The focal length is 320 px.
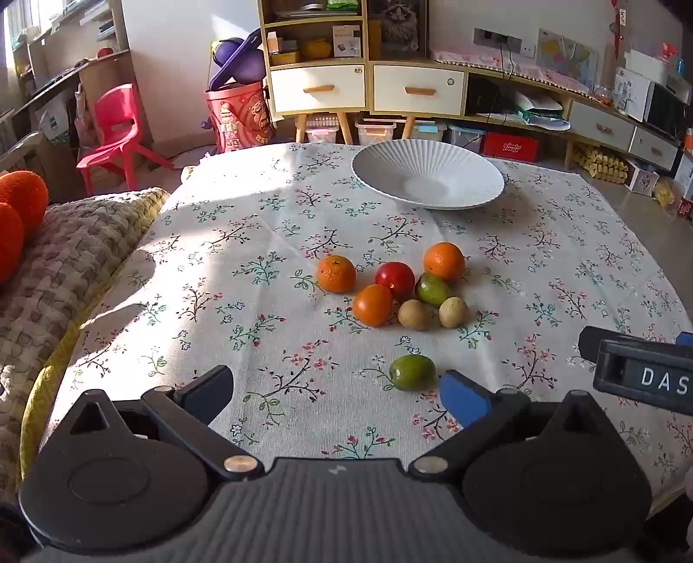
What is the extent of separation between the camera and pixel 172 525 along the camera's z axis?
0.038 metres

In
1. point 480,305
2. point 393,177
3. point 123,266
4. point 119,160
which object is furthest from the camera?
point 119,160

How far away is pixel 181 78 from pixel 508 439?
1.786m

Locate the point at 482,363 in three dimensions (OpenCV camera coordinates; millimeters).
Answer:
(119, 54, 242)

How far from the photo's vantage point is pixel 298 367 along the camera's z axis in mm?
251

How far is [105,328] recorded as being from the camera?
26.7 cm

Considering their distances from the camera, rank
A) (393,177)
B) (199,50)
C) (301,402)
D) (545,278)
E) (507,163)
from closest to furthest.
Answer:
1. (301,402)
2. (545,278)
3. (393,177)
4. (507,163)
5. (199,50)

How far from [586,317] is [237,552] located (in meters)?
0.366

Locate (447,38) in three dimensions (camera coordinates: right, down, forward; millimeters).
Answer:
(491, -1156, 1036)

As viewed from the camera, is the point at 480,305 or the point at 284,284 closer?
the point at 480,305

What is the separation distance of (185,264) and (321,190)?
214 mm

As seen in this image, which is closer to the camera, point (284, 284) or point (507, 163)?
point (284, 284)

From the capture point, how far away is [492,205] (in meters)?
0.412

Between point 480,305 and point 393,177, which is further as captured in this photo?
point 393,177

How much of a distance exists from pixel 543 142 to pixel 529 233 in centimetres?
135.5

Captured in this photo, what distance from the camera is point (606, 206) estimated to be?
431 millimetres

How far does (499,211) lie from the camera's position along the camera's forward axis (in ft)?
1.316

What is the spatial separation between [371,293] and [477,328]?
100mm

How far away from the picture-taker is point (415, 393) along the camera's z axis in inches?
9.08

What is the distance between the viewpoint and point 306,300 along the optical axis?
11.87 inches

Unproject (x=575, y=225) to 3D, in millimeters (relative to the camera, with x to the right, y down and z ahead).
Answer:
(362, -108, 385)

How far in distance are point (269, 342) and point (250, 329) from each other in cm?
2.2

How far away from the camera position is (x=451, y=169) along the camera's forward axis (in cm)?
43.7
